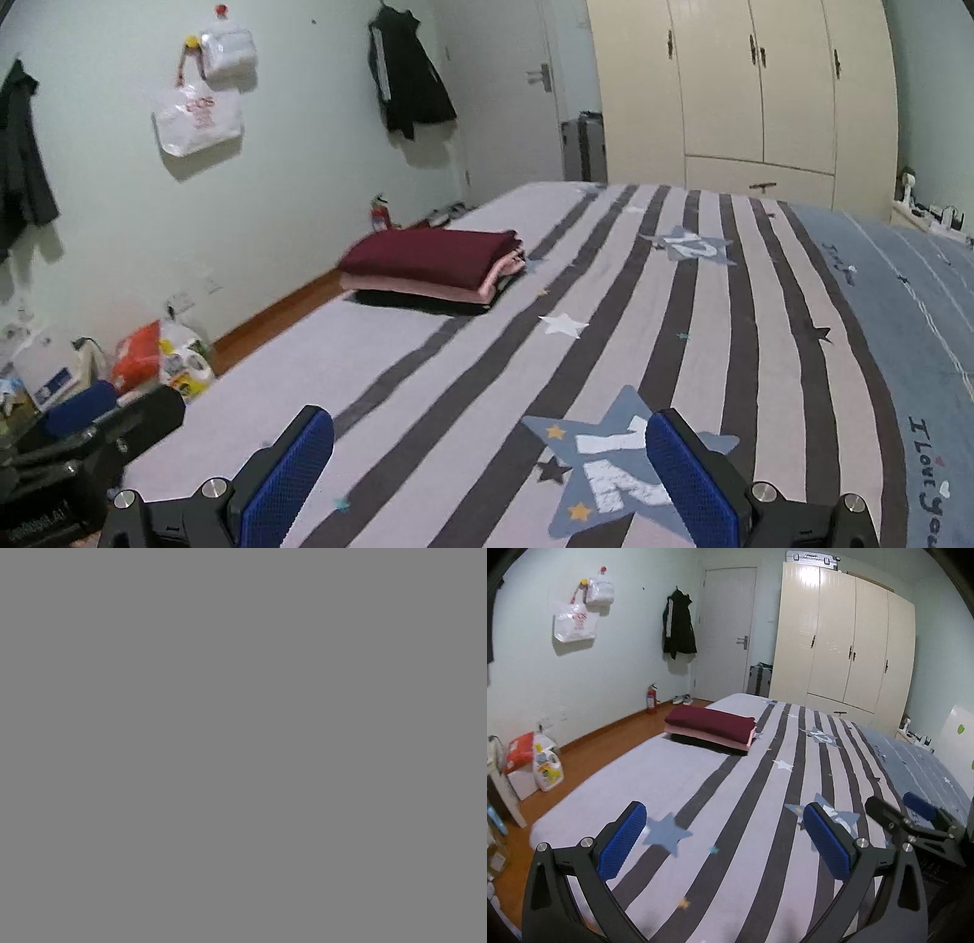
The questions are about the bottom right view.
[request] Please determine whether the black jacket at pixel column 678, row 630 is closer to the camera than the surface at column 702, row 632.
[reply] yes
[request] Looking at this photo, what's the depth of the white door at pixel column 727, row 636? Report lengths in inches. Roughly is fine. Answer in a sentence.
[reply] Looking through the camera, the white door at pixel column 727, row 636 is about 91 inches away.
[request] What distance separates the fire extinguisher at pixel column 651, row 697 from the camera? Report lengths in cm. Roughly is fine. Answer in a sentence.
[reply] The fire extinguisher at pixel column 651, row 697 is at a depth of 206 centimetres.
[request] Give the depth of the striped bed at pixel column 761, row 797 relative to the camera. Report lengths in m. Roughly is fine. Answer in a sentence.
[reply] Along the camera's viewing axis, the striped bed at pixel column 761, row 797 is 0.44 metres out.
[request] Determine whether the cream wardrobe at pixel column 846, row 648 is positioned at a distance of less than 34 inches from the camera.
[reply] no
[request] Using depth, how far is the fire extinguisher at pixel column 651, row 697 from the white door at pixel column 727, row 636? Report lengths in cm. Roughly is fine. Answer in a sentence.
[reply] The segment joining the fire extinguisher at pixel column 651, row 697 and the white door at pixel column 727, row 636 has a length of 135 centimetres.
